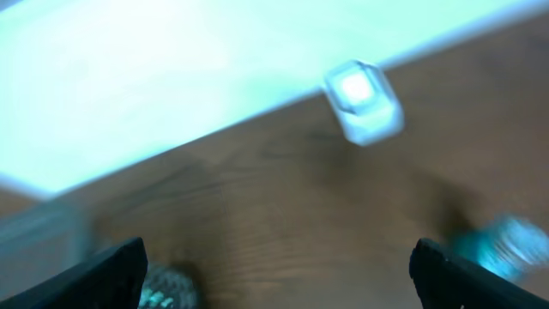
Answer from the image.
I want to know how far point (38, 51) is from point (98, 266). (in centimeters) 50 centimeters
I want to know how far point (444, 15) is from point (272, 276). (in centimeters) 55 centimeters
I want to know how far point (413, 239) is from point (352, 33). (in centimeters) 36 centimeters
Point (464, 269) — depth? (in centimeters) 7 centimeters
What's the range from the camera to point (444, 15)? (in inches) 20 inches
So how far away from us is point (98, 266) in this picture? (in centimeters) 8 centimeters
